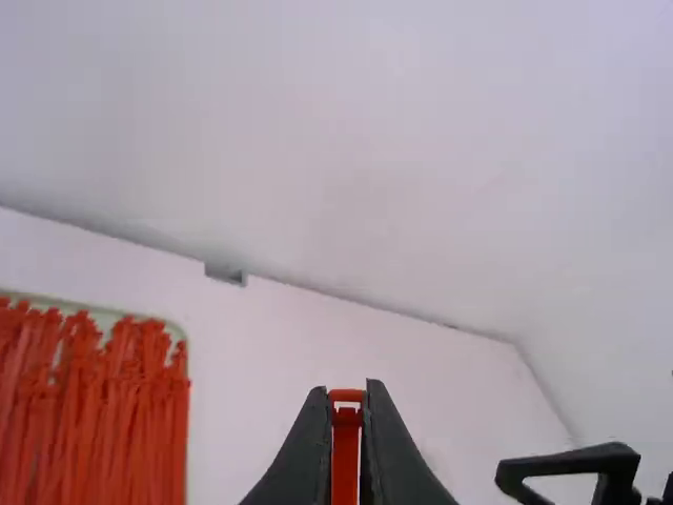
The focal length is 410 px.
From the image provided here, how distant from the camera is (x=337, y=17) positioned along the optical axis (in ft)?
1.464

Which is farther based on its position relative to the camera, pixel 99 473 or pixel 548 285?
pixel 548 285

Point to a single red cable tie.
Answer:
(346,452)

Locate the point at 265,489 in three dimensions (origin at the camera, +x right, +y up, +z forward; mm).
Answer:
(-11, -31, 55)

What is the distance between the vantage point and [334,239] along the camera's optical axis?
67.5 cm

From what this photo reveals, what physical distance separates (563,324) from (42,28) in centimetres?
110.3

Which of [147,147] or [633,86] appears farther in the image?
[633,86]

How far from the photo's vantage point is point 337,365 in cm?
62.0

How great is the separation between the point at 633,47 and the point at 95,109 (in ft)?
2.337

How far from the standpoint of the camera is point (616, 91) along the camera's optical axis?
0.628 m

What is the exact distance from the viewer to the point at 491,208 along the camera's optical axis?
0.732 m

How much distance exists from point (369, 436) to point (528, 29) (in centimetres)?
59.9

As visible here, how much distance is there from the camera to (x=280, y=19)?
1.419 feet

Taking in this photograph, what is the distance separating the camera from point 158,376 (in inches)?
16.91

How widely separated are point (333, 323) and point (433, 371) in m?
0.225

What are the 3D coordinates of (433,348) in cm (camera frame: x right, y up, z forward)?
(17.7, -18.5, 82.3)

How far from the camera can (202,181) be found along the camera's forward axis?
538 mm

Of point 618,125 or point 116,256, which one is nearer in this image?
point 116,256
